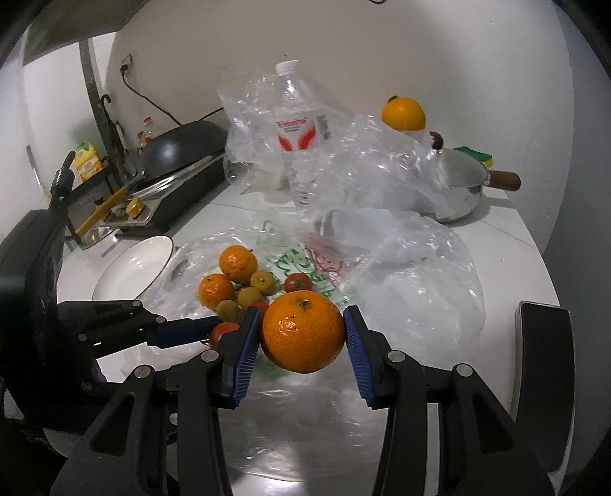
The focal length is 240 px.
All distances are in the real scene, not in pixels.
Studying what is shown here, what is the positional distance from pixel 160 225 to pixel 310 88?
0.381 m

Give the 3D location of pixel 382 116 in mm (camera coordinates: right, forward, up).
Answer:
(170, 417, 278)

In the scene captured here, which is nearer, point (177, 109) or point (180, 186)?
point (180, 186)

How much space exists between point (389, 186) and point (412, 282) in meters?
0.091

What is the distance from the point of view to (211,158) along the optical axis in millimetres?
514

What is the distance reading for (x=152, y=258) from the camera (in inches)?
13.83

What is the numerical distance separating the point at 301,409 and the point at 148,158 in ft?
2.054

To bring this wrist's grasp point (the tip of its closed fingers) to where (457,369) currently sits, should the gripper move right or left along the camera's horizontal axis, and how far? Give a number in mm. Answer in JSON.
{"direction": "right", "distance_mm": 54}

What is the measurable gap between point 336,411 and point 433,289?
0.415ft

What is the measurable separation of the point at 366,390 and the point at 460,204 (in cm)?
26.2

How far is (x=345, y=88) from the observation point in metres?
0.477

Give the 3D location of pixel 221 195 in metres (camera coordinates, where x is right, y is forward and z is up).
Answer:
(-0.191, 0.525, 0.128)

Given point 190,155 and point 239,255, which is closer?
point 239,255

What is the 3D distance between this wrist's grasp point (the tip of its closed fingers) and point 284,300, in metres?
0.023

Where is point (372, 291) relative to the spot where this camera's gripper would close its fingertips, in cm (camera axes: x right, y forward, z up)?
(6.5, 8.3, -0.4)

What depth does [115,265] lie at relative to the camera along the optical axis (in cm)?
33.1

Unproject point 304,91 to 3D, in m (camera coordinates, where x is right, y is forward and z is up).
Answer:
(0.003, 0.238, 0.191)

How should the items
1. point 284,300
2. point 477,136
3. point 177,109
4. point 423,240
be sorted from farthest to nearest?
point 177,109 > point 477,136 > point 423,240 > point 284,300

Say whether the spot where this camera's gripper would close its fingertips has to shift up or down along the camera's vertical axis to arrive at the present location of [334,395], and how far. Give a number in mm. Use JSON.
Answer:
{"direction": "down", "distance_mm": 71}

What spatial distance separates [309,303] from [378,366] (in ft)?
0.153

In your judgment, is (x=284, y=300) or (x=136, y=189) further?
(x=136, y=189)

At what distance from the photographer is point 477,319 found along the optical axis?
0.143m

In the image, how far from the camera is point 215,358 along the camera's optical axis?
2.93 inches

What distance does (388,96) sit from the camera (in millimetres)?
451

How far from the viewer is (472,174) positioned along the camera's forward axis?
24.6 centimetres

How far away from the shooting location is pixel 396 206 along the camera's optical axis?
0.694ft

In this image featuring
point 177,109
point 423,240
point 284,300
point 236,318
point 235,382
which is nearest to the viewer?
point 235,382
